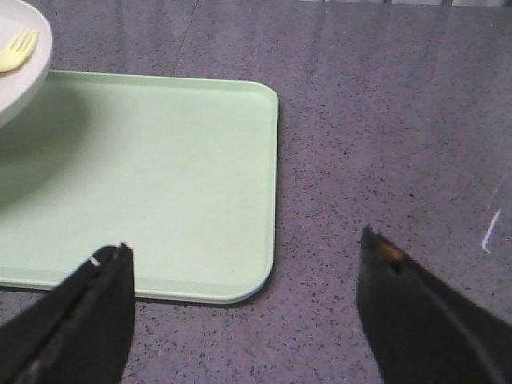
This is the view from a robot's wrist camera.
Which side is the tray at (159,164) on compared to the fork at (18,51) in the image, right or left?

right

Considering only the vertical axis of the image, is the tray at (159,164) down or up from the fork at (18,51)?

down

